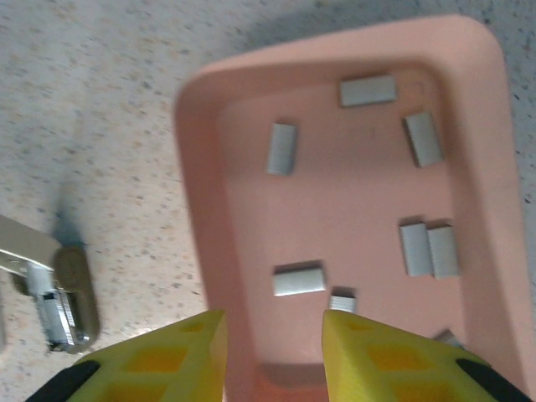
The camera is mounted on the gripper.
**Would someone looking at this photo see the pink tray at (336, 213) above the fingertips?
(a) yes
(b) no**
(a)

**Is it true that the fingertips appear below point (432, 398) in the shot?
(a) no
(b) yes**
(a)

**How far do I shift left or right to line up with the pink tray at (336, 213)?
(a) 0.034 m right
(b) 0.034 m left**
(a)

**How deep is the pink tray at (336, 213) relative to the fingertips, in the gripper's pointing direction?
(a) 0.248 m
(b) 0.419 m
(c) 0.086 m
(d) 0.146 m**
(c)

